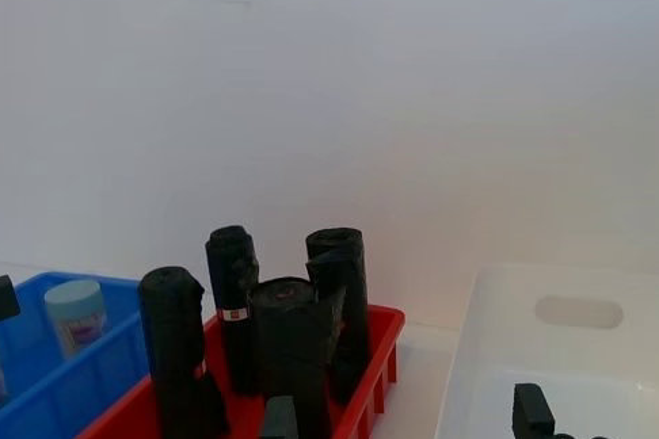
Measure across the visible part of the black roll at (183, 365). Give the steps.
Actual span ≈ 3.7 cm
Opposite edges: (150, 372), (203, 362)
Span in the image = √((203 - 150)² + (372 - 362)²) = 54 px
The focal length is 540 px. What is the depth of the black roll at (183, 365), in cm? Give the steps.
Depth = focal length × actual span / span in the image = 540 × 3.7 / 54 = 37.0 cm
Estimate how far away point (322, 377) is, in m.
0.371
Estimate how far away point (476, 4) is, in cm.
48.5
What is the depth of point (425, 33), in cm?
50.6
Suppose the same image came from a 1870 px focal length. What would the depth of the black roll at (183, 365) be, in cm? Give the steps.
Depth = focal length × actual span / span in the image = 1870 × 3.7 / 54 = 128.1 cm
